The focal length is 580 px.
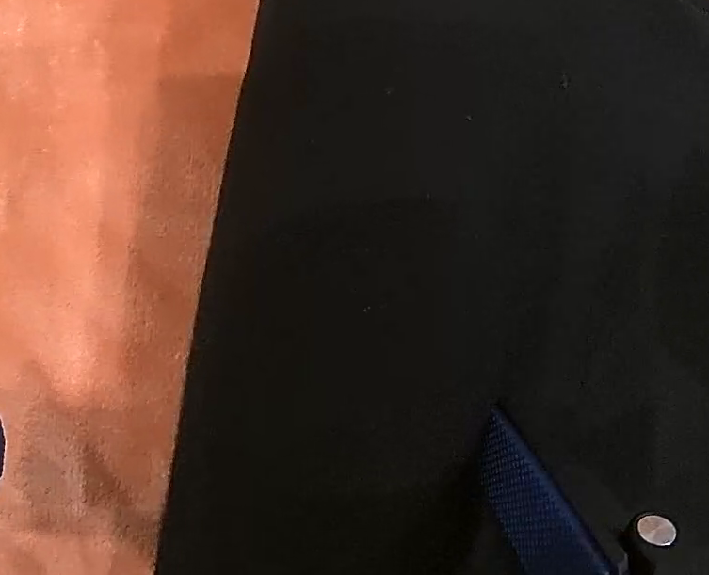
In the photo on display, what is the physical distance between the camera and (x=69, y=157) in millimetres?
121

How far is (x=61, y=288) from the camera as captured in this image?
0.116 m

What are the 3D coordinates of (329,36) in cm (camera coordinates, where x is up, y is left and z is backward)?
(4.7, 0.4, -10.2)

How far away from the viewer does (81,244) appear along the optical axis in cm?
11.9

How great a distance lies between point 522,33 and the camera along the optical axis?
0.372 ft

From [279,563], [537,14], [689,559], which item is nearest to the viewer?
[689,559]

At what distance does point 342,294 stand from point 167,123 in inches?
2.60

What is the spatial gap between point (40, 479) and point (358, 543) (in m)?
0.069

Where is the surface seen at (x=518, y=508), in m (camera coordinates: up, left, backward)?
(-0.037, -0.029, -0.092)

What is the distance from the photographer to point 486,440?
0.109 metres

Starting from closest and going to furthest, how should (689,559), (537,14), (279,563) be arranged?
(689,559) → (279,563) → (537,14)

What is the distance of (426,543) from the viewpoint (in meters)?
0.103

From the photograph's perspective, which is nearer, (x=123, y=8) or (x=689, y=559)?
(x=689, y=559)

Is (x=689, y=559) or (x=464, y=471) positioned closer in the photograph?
(x=689, y=559)

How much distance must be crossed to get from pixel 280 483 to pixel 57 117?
0.097m

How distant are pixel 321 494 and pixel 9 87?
0.383 ft

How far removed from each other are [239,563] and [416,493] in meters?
0.034

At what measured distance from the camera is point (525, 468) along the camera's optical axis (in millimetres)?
92

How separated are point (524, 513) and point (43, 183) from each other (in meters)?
0.120

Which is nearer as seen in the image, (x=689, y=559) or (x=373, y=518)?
(x=689, y=559)

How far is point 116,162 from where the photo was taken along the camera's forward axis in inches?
4.89

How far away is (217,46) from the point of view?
137 mm

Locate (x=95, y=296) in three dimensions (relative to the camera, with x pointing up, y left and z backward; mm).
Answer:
(-3, 56, -118)
